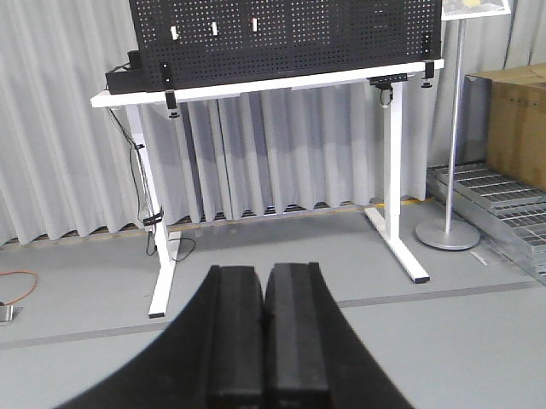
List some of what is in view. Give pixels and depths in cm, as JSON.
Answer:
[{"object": "board", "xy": [290, 35], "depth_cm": 136.3}]

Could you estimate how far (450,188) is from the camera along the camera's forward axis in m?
1.87

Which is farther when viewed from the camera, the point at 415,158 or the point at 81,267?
the point at 415,158

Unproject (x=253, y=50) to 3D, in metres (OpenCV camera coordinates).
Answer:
(-0.031, -0.440, 1.369)

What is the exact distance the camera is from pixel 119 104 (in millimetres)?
1370

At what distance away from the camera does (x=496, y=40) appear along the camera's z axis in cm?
221.6

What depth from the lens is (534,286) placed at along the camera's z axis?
1562mm

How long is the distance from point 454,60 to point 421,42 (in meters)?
0.97

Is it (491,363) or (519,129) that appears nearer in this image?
(491,363)

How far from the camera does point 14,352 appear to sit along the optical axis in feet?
4.94

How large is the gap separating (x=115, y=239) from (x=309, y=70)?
143.3 centimetres

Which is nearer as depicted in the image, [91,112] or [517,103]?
[517,103]

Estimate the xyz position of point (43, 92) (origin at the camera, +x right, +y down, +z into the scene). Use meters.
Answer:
(-1.058, -0.450, 2.035)

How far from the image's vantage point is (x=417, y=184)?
2.30 metres

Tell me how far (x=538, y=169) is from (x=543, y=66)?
0.71 meters

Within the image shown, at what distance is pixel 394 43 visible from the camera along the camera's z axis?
1.40 meters

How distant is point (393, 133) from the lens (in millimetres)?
1729

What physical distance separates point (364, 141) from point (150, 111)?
1102 mm
